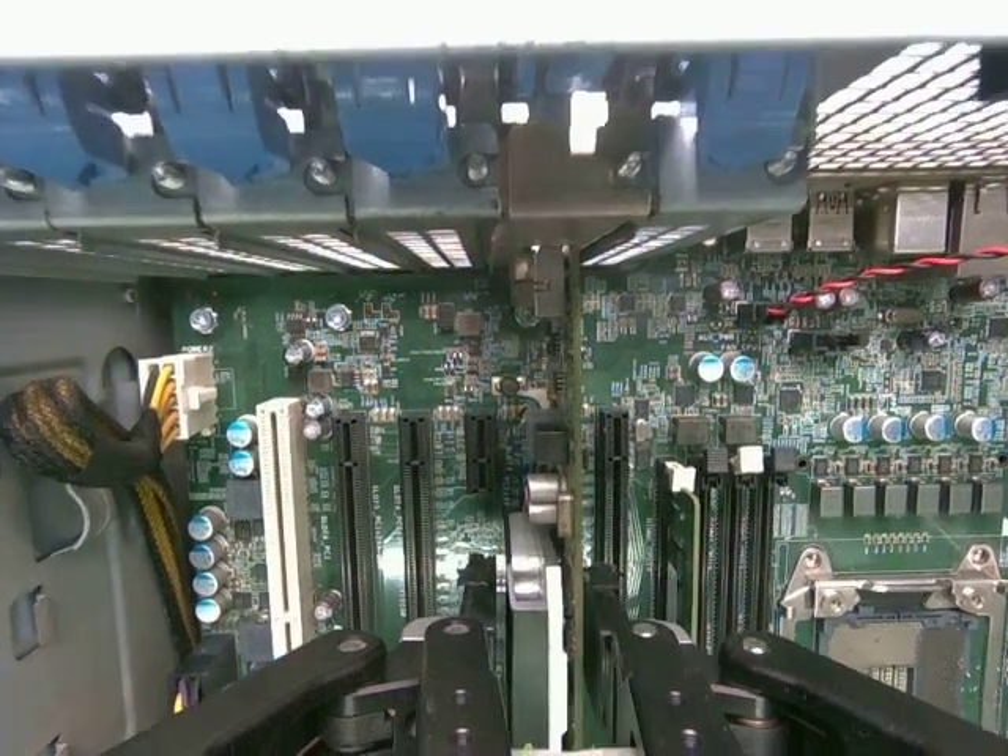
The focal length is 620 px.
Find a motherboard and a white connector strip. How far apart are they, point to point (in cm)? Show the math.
Motherboard: at (789, 449), depth ≈ 18.3 cm
White connector strip: at (277, 416), depth ≈ 18.1 cm
Difference across the image ≈ 15.1 cm
Depth difference = 18.3 - 18.1 = 0.2 cm
Distance = √(difference across the image² + depth difference²) = √(15.1² + 0.2²) = 15.1 cm
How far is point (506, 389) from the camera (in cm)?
19.4
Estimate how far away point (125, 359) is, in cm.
18.1
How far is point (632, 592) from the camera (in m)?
0.202
